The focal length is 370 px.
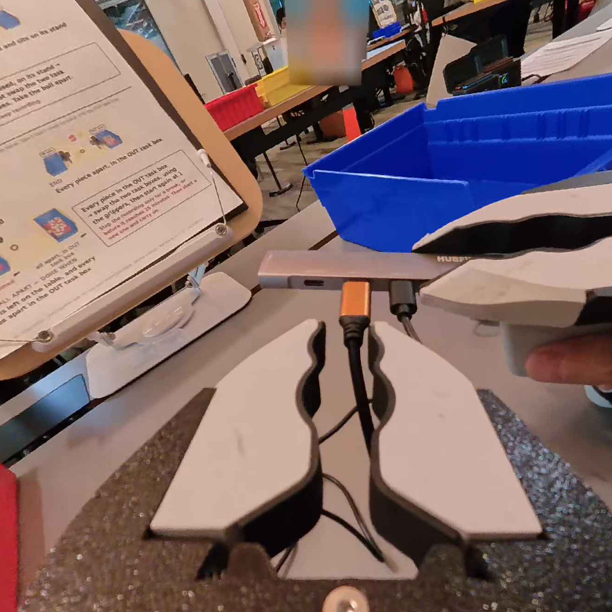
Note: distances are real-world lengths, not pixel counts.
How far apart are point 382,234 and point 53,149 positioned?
1.084 ft

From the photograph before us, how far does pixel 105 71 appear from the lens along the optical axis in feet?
1.44

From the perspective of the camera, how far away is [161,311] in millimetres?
582

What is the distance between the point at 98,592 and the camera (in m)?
0.05

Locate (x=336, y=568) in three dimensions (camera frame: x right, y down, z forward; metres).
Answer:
(0.017, 0.146, 0.188)

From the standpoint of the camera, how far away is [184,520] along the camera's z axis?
62 mm

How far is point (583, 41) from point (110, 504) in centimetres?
119.0

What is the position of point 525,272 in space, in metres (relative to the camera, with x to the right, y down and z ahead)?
(0.078, -0.012, 0.126)

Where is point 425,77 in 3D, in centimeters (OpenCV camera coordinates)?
(155.3, -280.1, 494.5)

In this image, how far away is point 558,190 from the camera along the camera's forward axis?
0.533 ft

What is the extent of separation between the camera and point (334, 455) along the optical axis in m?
0.25

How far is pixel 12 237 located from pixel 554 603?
1.494 ft

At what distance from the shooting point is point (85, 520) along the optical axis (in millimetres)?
64

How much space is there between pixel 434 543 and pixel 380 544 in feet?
0.53

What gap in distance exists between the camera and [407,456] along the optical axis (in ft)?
0.23

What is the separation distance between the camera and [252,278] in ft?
1.85

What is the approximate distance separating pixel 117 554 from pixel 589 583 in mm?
73
